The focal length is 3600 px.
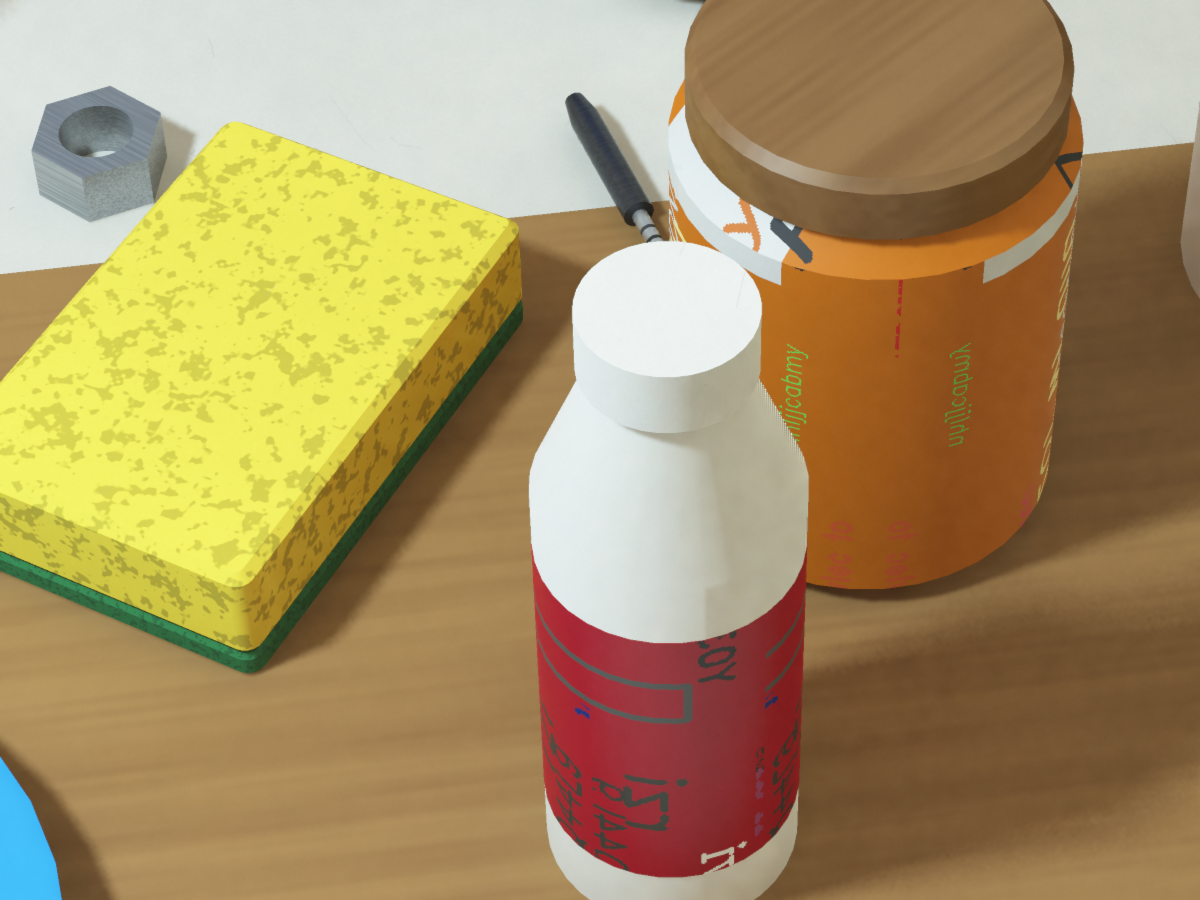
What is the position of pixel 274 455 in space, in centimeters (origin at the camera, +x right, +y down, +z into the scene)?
(-6.3, 0.1, 69.6)

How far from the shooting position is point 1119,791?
0.674 meters

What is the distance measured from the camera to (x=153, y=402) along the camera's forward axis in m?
0.706

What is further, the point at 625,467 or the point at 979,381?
the point at 979,381

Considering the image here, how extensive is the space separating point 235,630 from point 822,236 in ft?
0.458

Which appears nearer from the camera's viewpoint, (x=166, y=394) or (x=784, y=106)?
(x=784, y=106)

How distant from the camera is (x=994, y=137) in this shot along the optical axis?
0.631 meters

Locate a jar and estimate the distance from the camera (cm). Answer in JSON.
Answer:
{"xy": [893, 254], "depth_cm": 63.6}

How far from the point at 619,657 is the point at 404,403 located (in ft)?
0.425

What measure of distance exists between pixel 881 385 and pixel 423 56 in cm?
20.2

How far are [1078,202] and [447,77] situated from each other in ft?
0.478

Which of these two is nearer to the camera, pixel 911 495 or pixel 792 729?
pixel 792 729

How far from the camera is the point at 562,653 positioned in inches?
24.06

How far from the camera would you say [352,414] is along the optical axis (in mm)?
702

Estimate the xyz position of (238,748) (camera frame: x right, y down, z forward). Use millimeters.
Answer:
(-69, 57, 685)

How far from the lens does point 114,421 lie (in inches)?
27.65

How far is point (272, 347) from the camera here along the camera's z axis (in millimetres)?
715

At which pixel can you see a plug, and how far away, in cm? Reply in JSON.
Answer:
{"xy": [611, 166], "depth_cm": 78.0}

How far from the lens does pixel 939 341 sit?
650 mm
